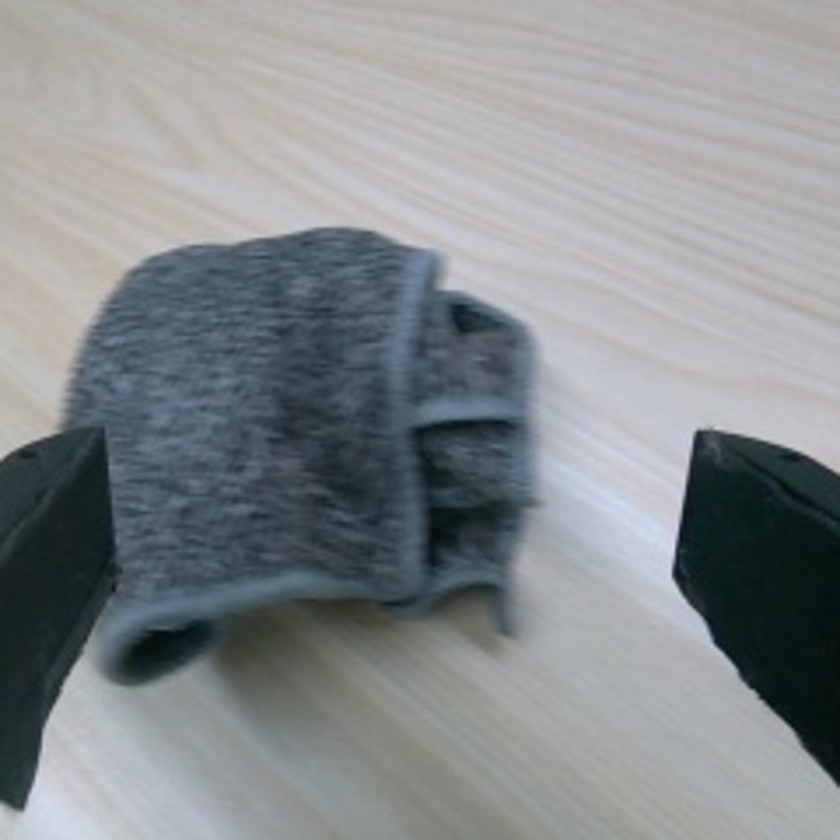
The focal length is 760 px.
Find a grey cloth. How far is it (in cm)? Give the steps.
Position in the image: (299, 386)
Edges: (276, 238), (328, 595)
Size in pixels = √((328 − 276)² + (595 − 238)²) = 361 px
True size ≈ 7.8 cm
Depth = focal length × true size / size in pixels = 760 × 7.8 / 361 = 16.4 cm
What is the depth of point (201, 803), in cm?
16.7
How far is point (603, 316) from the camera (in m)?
0.222
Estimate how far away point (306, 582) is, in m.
0.150
